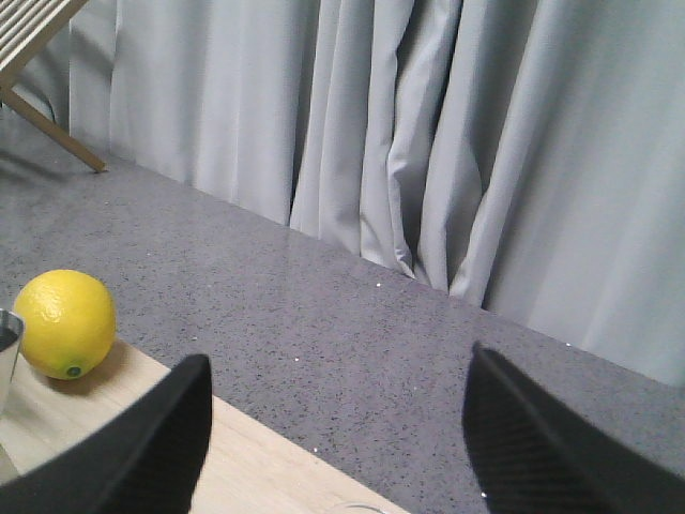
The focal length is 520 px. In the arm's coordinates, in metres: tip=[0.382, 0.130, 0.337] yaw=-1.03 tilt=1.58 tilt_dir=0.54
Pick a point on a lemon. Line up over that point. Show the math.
Lemon: at (65, 305)
Where the gripper would land: below the image
Gap right in the image ~ -0.171 m
Gap up in the image ~ 0.222 m
Image right, in the arm's axes = (cos(yaw), sin(yaw)) = (cos(-1.03), sin(-1.03)) = (0.515, -0.857)
Image up, in the arm's axes = (-sin(yaw), cos(yaw)) = (0.857, 0.515)
Move = gap right * image right + gap up * image up = -0.171 * (0.515, -0.857) + 0.222 * (0.857, 0.515) = (0.102, 0.261) m
Goal = tip + move = (0.382, 0.130) + (0.102, 0.261) = (0.484, 0.391) m
Length of the move = sqrt(0.102**2 + 0.261**2) = 0.280 m
Lined up already (within 0.02 m)? 0.280 >= 0.02, so no
